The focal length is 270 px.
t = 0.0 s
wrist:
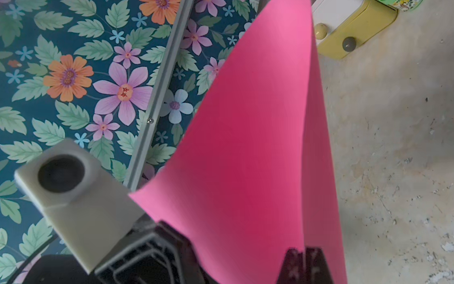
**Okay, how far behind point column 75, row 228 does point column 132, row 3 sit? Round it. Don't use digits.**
fifty-four centimetres

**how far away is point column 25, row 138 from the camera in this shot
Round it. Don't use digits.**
seventy-one centimetres

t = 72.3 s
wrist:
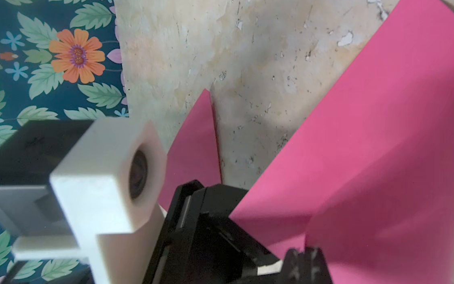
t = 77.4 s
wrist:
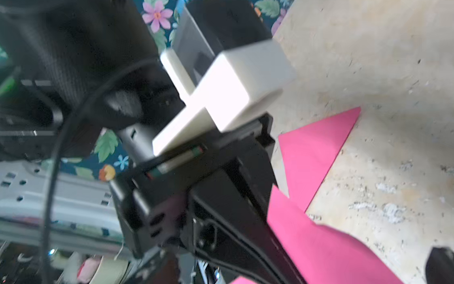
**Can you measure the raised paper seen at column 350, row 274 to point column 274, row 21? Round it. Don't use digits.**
seventy-six centimetres

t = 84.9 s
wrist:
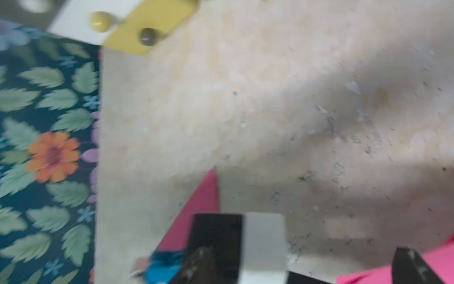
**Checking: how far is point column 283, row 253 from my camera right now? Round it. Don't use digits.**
twelve centimetres

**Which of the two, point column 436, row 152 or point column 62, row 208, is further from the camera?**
point column 62, row 208

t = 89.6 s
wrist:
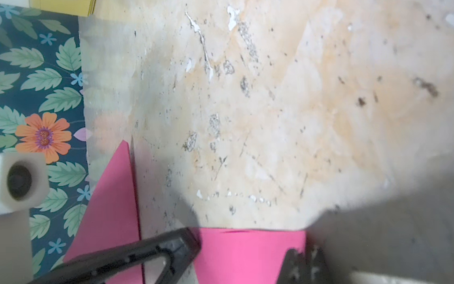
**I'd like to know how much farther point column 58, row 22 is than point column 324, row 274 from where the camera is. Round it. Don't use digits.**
sixty-seven centimetres

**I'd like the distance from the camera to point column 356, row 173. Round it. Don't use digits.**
eight centimetres

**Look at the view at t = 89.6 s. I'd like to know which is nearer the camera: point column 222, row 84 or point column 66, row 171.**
point column 222, row 84

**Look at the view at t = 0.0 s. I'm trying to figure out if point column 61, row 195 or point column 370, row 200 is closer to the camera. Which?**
point column 61, row 195

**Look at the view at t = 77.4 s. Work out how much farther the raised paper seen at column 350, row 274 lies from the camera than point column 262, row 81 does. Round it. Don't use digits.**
three centimetres

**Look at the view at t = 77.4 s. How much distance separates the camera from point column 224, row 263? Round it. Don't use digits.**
sixteen centimetres

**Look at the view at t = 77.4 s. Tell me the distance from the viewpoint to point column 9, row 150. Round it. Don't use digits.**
twenty-five centimetres

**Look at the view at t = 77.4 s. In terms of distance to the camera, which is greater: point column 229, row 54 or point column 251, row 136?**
point column 251, row 136

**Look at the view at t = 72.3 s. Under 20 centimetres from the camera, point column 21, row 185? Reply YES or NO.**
YES

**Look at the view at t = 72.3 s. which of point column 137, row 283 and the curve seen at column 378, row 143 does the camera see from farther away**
point column 137, row 283

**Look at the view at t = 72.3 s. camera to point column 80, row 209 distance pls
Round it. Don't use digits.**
ten centimetres

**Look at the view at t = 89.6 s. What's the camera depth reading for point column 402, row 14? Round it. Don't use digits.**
six centimetres

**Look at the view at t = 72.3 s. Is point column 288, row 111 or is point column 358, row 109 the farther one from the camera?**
point column 288, row 111

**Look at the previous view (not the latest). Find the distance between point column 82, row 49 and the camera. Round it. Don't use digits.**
seventy-nine centimetres

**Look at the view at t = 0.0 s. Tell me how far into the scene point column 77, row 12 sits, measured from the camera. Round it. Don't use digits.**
seventy-two centimetres

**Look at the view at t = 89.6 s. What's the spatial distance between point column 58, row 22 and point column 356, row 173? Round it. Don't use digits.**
eighty-five centimetres

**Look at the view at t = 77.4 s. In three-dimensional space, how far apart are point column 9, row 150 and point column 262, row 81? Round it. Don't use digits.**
twenty-two centimetres

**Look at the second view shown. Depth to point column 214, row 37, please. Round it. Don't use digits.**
twenty-seven centimetres

